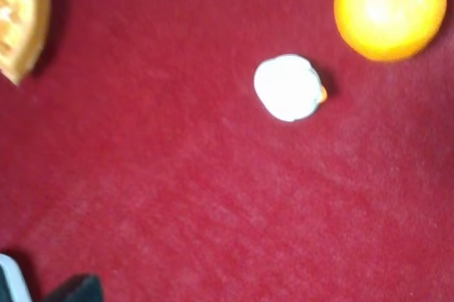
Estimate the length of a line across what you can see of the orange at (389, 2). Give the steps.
Actual size: about 7.3 cm
Endpoints: (335, 2), (445, 2)
Size in the image = 445 - 335 = 110 px
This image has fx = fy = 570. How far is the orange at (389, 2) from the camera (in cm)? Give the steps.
Depth = focal length * actual size / size in the image = 570 * 7.3 / 110 = 37.8 cm
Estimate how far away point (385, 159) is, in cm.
44.0
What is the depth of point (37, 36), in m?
0.399
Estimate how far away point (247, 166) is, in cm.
43.3
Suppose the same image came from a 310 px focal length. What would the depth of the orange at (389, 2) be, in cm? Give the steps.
Depth = focal length * actual size / size in the image = 310 * 7.3 / 110 = 20.6 cm
